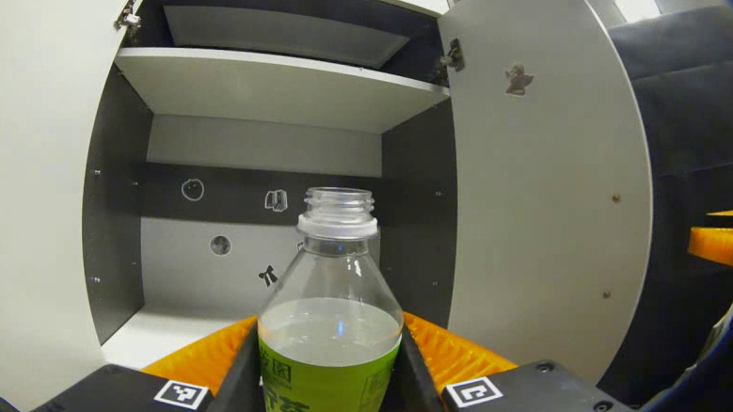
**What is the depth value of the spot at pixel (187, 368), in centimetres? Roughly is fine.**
8 cm

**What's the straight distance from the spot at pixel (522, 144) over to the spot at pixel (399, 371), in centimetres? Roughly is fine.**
30 cm

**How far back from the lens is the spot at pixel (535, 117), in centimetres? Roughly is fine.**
28 cm

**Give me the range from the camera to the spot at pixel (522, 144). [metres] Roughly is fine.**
0.30 m

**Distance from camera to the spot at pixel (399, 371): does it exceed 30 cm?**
no

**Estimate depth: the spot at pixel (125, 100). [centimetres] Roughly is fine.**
31 cm

